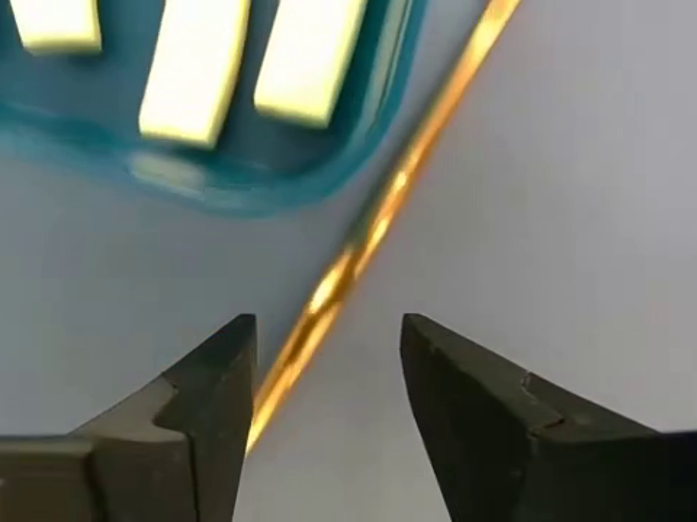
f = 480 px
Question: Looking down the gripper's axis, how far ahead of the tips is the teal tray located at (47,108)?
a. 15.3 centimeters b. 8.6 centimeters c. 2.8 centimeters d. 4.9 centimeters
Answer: d. 4.9 centimeters

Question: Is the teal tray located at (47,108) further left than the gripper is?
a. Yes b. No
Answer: a. Yes

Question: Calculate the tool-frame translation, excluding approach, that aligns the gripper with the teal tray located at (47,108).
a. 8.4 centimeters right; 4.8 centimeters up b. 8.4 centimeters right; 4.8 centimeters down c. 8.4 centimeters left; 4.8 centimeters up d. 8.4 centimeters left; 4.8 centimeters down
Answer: c. 8.4 centimeters left; 4.8 centimeters up

